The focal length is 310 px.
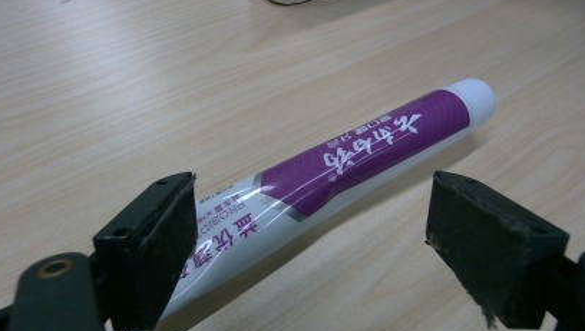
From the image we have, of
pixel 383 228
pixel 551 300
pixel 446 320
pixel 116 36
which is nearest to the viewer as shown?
pixel 551 300

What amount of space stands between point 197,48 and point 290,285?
0.18m

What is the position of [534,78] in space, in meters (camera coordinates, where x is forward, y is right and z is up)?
(0.221, 0.171, 0.062)

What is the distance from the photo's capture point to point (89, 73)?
0.20 m

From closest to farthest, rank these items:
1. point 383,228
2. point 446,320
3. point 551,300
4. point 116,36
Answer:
1. point 551,300
2. point 446,320
3. point 383,228
4. point 116,36

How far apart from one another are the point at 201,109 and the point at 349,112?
9.0 centimetres

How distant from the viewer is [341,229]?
143 mm

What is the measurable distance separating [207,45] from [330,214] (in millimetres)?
163

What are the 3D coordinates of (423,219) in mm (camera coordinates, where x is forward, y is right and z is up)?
(149, 62, -26)

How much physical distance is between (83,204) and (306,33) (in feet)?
0.63

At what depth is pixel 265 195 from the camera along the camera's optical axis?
0.425 feet

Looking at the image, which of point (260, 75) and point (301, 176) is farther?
point (260, 75)

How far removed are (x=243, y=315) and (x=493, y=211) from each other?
95mm

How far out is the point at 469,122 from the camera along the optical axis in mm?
157

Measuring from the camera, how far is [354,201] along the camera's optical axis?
146mm

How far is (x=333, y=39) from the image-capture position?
240 millimetres

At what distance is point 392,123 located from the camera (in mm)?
149

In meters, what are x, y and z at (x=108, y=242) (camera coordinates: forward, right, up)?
(0.062, -0.037, -0.016)

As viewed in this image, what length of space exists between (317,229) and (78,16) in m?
0.26

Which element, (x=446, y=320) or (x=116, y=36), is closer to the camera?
(x=446, y=320)

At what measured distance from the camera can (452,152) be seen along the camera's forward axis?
0.17 meters

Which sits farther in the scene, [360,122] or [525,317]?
[360,122]

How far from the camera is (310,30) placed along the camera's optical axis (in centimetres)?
24.6
